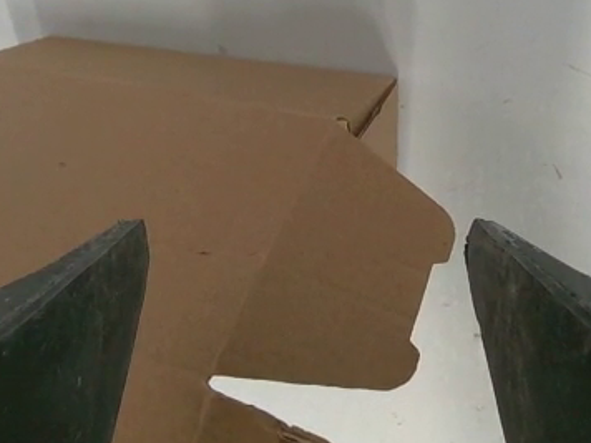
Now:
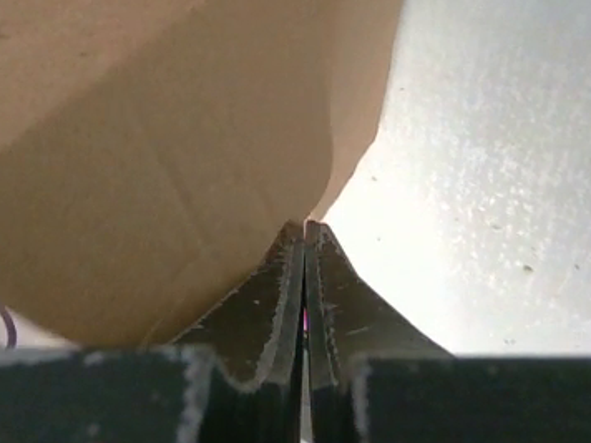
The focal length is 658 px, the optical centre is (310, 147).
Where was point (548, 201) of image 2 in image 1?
hidden
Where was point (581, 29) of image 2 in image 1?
[465, 147]
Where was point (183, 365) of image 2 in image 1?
on the gripper
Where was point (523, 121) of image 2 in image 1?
hidden
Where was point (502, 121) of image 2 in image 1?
hidden
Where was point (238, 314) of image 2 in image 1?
on the gripper
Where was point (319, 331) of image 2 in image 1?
on the gripper
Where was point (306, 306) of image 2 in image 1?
on the gripper
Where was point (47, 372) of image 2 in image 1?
on the gripper
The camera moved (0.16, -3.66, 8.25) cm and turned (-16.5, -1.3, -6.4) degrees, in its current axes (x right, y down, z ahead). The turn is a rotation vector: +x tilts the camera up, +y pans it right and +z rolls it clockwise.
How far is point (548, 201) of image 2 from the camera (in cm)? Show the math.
Same point in image 1: hidden, so can't triangulate
Depth by eye: about 20.7 cm
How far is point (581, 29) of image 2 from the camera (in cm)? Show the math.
Same point in image 1: (465, 147)
Lens distortion: small
Corrected for the turn = (465, 147) rotated by (16.5, 1.3, 6.4) degrees = (497, -29)
Disparity in x = 497 - 581 = -84 px
Pixels from centre = 497 - 310 = 187 px
Depth = (focal length * move right - pixels from centre * move ahead) / disparity = (658 * 0.16 - 187 * 8.25) / (-84) = (105.28 - 1542.75) / (-84) = -1437.47 / (-84) = 17.1 cm
